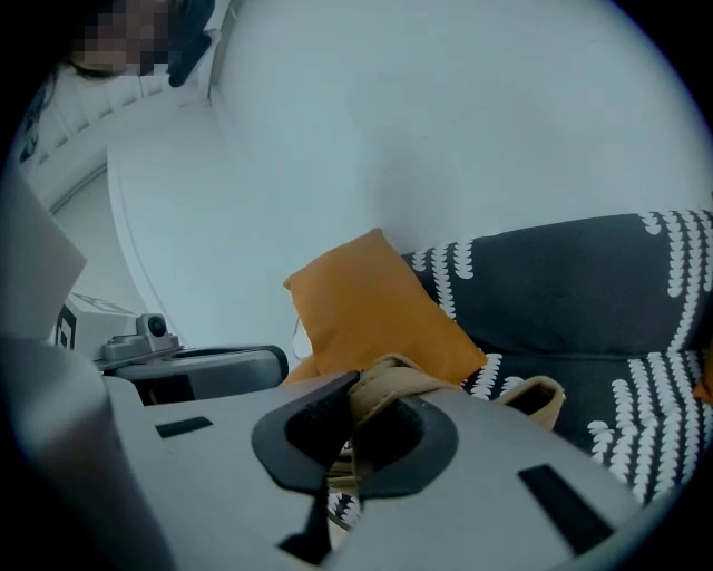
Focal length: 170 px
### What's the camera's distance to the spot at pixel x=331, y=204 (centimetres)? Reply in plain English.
66.6cm from the camera.

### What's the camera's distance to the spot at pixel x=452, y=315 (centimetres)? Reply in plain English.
45.3cm from the camera.

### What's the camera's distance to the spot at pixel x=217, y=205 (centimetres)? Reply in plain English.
93.7cm from the camera.

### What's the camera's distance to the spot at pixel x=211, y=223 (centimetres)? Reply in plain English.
91.9cm from the camera.

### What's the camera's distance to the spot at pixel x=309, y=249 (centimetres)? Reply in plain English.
91.0cm from the camera.

